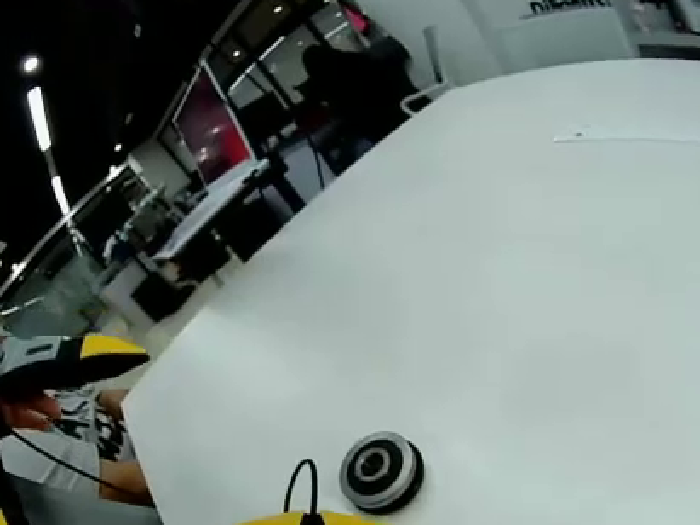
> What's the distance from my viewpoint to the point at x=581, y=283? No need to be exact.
I'd say 21 cm.
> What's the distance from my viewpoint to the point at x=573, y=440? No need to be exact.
I'd say 13 cm.
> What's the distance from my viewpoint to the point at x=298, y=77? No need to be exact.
I'd say 329 cm.
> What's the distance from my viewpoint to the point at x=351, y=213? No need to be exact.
I'd say 53 cm.
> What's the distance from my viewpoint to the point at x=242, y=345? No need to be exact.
I'd say 38 cm.
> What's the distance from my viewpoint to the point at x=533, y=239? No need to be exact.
I'd say 27 cm.
